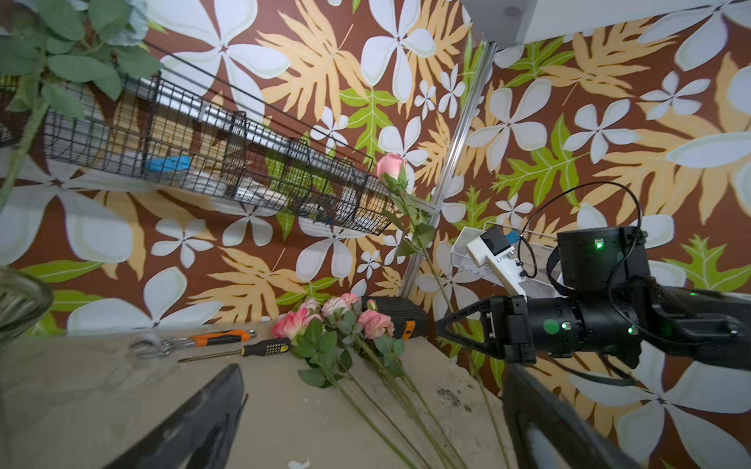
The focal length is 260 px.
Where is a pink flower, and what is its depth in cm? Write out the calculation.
Position in the image: (376, 323)
Edges: (360, 325), (391, 321)
Apparent size = sqrt((391 - 360)**2 + (325 - 321)**2) = 31 px
True size ~ 8.0 cm
Distance from the camera = focal length * true size / apparent size = 260 * 8.0 / 31 = 67.1 cm
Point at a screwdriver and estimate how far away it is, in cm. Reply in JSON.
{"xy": [267, 347], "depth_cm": 51.7}
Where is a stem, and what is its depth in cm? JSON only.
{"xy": [332, 380], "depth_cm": 50.8}
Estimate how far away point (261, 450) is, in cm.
35.3
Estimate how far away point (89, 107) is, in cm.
37.6
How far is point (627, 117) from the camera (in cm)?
61.6
